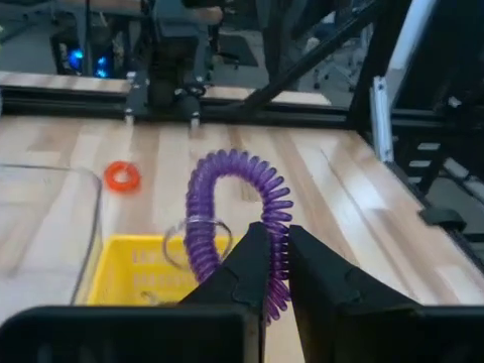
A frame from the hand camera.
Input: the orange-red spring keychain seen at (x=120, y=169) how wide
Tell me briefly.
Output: Probably around 4.4 centimeters.
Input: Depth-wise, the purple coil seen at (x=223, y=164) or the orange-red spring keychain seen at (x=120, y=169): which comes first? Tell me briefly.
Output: Should be the purple coil.
